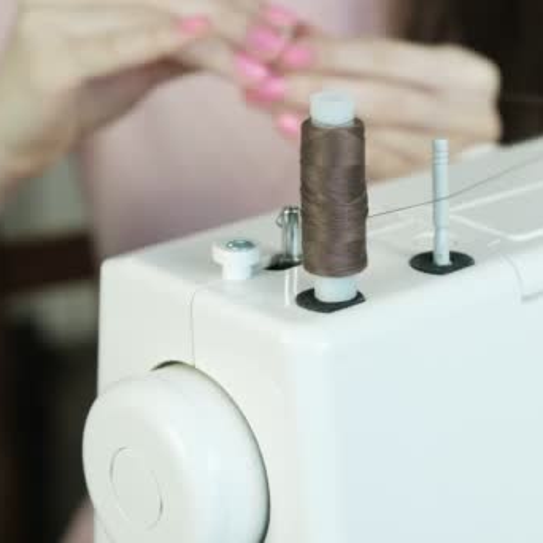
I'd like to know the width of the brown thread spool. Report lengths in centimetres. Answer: 2 centimeters
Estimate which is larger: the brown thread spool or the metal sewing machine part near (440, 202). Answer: the brown thread spool
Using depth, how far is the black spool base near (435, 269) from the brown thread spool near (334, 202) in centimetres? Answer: 6 centimeters
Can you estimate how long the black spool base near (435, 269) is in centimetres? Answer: 2 centimeters
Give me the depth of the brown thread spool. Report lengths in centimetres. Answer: 68 centimeters
